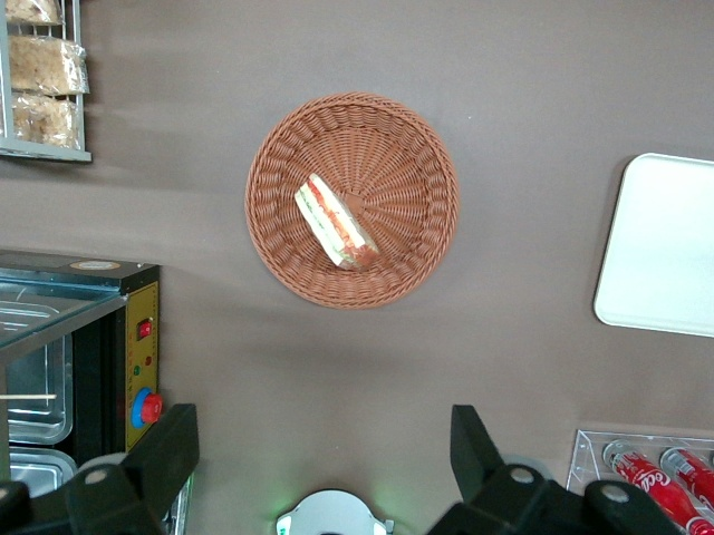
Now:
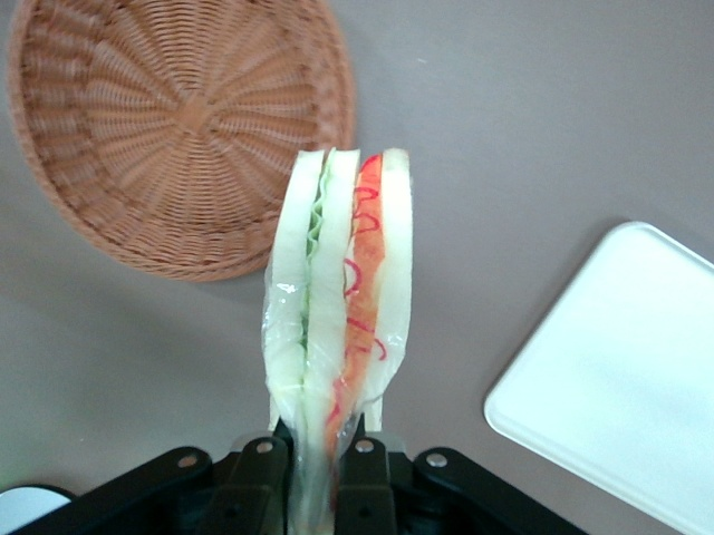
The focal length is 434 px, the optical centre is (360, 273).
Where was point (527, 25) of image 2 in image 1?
[523, 71]
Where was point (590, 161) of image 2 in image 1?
[595, 130]
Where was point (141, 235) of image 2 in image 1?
[344, 288]
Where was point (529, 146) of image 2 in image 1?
[554, 138]
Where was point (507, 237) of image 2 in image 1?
[564, 198]
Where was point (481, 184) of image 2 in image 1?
[534, 172]
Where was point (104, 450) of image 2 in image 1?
[353, 449]
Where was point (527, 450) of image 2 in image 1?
[637, 332]
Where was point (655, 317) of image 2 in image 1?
[681, 207]
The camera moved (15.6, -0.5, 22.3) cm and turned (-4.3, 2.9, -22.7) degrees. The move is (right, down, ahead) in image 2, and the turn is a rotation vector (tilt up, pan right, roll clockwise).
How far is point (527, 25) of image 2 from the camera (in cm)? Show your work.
In image 1: (523, 71)
Lens distortion: small
With the camera's turn undone = (523, 71) rotated by (4.3, -2.9, 22.7) degrees = (575, 112)
Disparity in y = 112 - 25 = 87 px
Pixels from centre = 112 - 273 = -161 px
Depth = (focal length * move down - pixels from centre * move ahead) / disparity = (434 * (-0.5) - (-161) * 22.3) / 87 = (-217 - (-3590.3)) / 87 = 3373.3 / 87 = 38.8 cm
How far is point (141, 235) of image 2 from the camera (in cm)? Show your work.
In image 1: (344, 288)
Lens distortion: small
With the camera's turn undone = (344, 288) rotated by (4.3, -2.9, 22.7) degrees = (324, 245)
Disparity in x = 324 - 141 = 183 px
Pixels from centre = 324 - 360 = -36 px
Depth = (focal length * move right - pixels from centre * move ahead) / disparity = (434 * 15.6 - (-36) * 22.3) / 183 = (6770.4 - (-802.8)) / 183 = 7573.2 / 183 = 41.4 cm
